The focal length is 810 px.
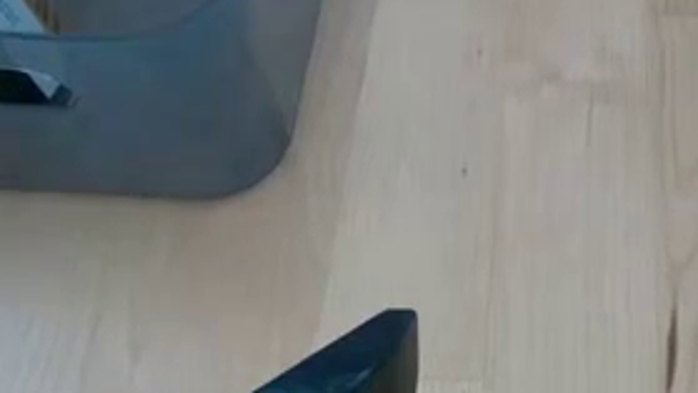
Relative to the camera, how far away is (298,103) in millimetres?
271

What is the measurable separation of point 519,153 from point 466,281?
0.047 m

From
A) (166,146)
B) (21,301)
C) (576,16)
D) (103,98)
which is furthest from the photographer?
(576,16)

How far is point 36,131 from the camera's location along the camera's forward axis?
0.226 m

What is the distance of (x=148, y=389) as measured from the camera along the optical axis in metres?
0.232

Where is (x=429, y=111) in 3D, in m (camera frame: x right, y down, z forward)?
(0.027, -0.028, 0.265)

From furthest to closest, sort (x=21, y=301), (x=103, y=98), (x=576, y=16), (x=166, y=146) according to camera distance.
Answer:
1. (x=576, y=16)
2. (x=21, y=301)
3. (x=166, y=146)
4. (x=103, y=98)

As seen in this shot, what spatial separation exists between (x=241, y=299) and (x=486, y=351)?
0.236 ft

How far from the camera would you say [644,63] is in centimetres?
26.4

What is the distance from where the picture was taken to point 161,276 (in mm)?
248

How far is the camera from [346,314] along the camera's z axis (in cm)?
23.5

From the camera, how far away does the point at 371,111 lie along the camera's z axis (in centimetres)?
26.8

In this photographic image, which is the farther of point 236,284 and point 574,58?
point 574,58

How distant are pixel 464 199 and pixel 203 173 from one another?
7.6cm

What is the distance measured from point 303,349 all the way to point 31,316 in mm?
78

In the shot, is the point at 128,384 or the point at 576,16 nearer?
the point at 128,384

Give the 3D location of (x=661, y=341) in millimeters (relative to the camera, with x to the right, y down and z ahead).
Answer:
(88, 41, 217)

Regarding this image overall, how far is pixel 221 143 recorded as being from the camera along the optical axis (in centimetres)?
23.0

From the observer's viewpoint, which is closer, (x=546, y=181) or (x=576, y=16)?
(x=546, y=181)

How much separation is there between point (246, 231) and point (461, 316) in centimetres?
7.0

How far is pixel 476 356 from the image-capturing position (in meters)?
0.223

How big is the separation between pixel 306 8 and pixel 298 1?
0.034 feet

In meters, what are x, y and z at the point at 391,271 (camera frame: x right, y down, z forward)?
(0.013, 0.022, 0.239)
